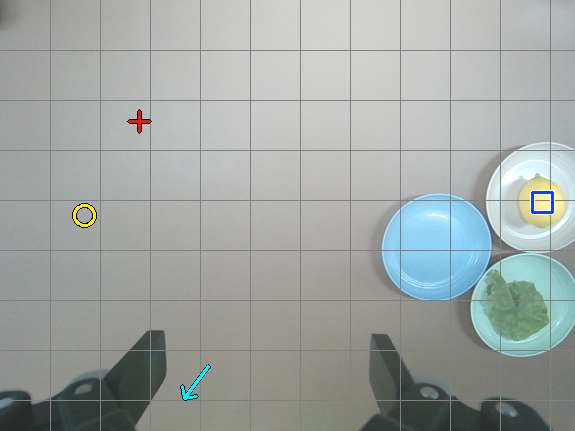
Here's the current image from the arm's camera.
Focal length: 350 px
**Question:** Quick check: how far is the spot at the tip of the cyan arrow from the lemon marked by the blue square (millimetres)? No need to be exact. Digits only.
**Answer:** 758

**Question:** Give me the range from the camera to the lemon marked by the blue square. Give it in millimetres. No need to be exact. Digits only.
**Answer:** 586

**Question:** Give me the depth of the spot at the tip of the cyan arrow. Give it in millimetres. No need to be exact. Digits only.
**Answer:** 696

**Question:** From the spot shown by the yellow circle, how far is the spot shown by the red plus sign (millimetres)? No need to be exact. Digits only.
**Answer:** 208

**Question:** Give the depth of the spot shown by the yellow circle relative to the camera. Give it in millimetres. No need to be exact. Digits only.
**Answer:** 657

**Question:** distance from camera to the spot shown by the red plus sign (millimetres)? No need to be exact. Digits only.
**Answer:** 635

